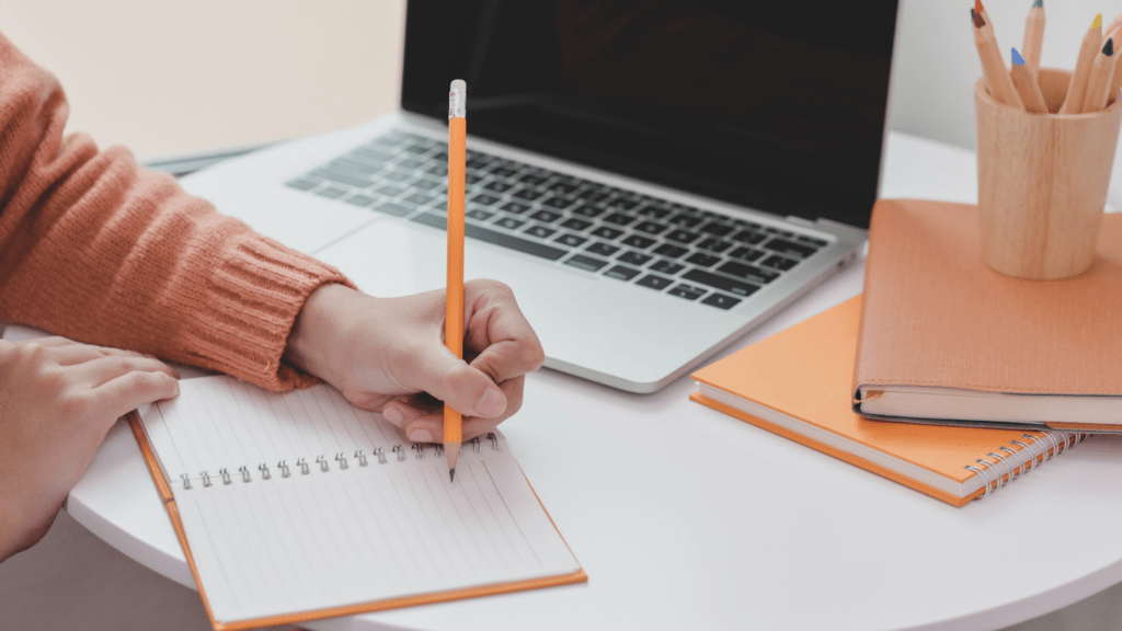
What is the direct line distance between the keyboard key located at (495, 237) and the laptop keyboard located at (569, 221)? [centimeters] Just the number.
4.6
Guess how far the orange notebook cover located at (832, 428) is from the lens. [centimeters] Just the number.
66.3
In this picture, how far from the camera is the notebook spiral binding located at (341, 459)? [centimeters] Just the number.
64.8
